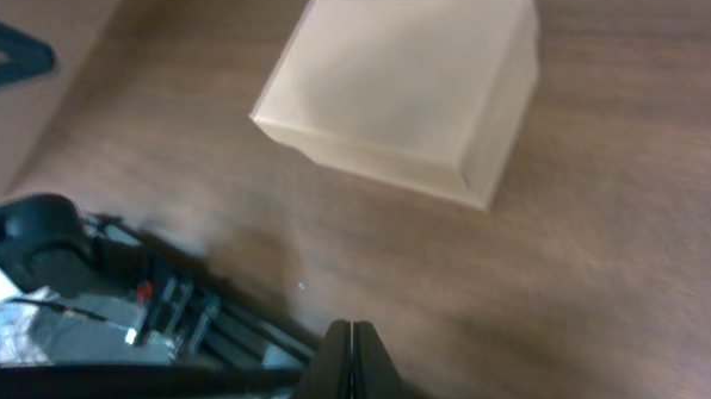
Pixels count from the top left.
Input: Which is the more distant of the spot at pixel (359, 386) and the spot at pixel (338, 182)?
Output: the spot at pixel (338, 182)
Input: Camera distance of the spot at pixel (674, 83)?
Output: 11.3 in
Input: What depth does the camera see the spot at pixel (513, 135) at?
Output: 12.9 in
